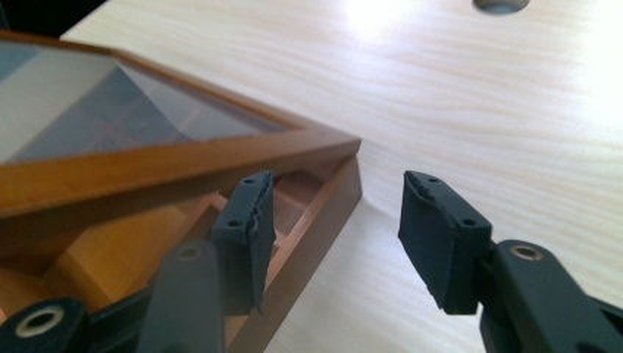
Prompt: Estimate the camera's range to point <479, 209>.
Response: 8.2in

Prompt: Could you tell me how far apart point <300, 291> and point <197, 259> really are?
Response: 6.0in

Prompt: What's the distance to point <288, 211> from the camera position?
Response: 9.3in

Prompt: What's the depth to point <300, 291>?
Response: 8.0in

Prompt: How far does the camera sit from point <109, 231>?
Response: 10.2in

